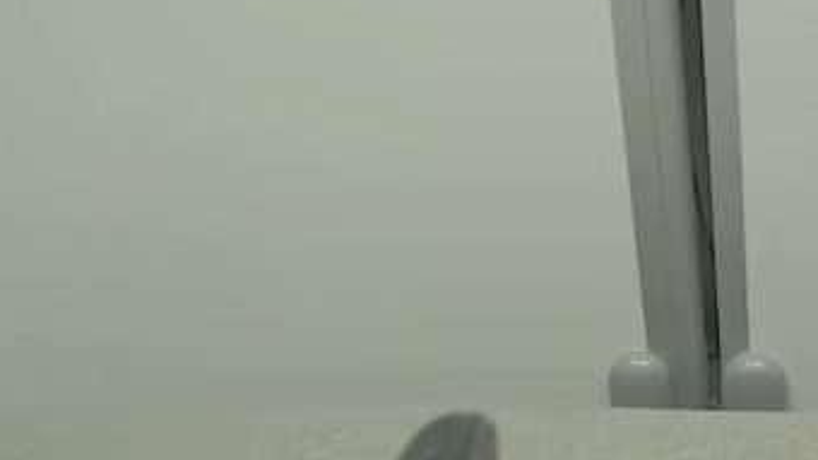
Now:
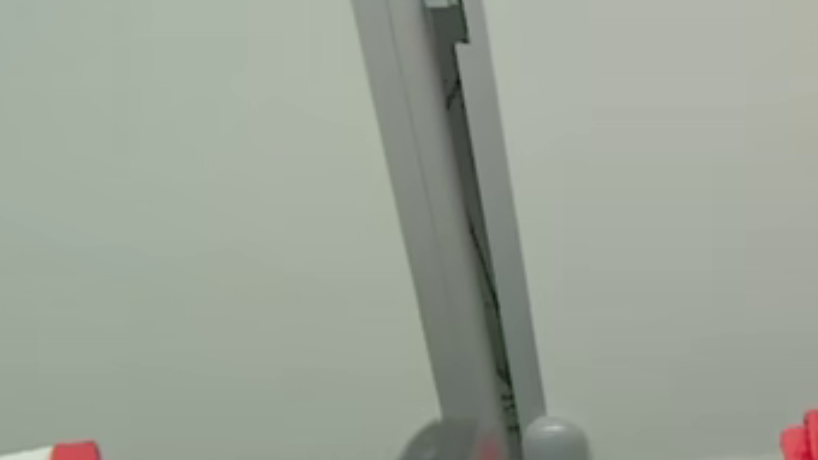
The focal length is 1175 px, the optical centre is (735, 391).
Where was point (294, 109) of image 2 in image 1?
[534, 27]
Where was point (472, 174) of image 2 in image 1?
[700, 104]
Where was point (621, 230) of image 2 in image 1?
out of view
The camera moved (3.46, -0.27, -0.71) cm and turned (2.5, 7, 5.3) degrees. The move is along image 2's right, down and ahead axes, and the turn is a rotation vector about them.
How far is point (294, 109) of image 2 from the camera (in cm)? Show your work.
In image 1: (534, 27)
Lens distortion: small
Without the rotation = (534, 27) rotated by (-2.5, -7, -5.3) degrees = (354, 99)
Parallax in x = 354 - 294 = 60 px
Pixels from centre = 354 - 735 = -381 px
Depth = (focal length * move right - pixels from centre * move ahead) / parallax = (1175 * 3.46 - (-381) * (-0.71)) / 60 = (4065.5 - 270.51) / 60 = 3794.99 / 60 = 63.2 cm
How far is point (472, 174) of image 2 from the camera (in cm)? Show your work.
In image 1: (700, 104)
Lens distortion: small
Without the rotation = (700, 104) rotated by (-2.5, -7, -5.3) degrees = (532, 166)
Parallax in x = 532 - 472 = 60 px
Pixels from centre = 532 - 735 = -203 px
Depth = (focal length * move right - pixels from centre * move ahead) / parallax = (1175 * 3.46 - (-203) * (-0.71)) / 60 = (4065.5 - 144.13) / 60 = 3921.37 / 60 = 65.4 cm
